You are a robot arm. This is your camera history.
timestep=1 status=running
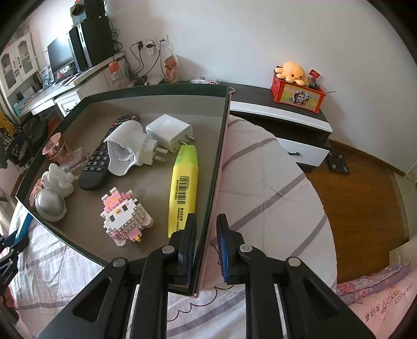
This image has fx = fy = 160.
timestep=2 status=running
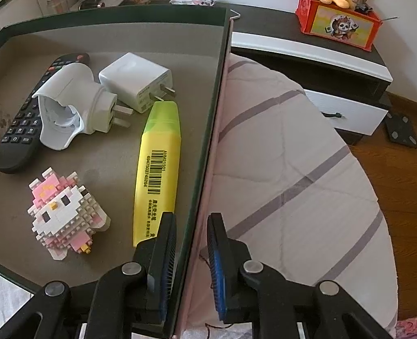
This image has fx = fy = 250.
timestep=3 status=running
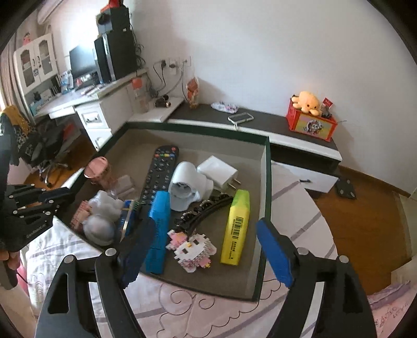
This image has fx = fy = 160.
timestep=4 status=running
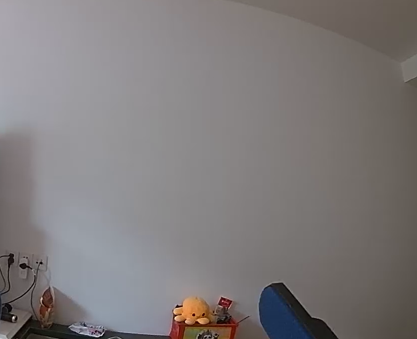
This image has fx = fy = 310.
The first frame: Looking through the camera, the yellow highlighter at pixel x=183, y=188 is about 0.15 m away.
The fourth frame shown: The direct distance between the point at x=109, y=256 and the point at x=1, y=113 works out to 1.06 m.
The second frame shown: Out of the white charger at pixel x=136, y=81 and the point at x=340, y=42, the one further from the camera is the point at x=340, y=42.
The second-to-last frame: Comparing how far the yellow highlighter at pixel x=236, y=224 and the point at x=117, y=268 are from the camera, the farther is the yellow highlighter at pixel x=236, y=224.
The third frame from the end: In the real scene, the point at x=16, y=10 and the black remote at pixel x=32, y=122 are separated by 0.93 m, point to point.
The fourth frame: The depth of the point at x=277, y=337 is 0.11 m.
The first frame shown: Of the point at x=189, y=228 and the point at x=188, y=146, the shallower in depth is the point at x=189, y=228.
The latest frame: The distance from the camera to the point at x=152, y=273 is 1.60 m.
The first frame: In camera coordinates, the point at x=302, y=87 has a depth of 0.70 m.
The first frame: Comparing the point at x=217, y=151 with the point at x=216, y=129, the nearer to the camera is the point at x=217, y=151.
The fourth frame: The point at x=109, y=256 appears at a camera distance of 1.55 m.
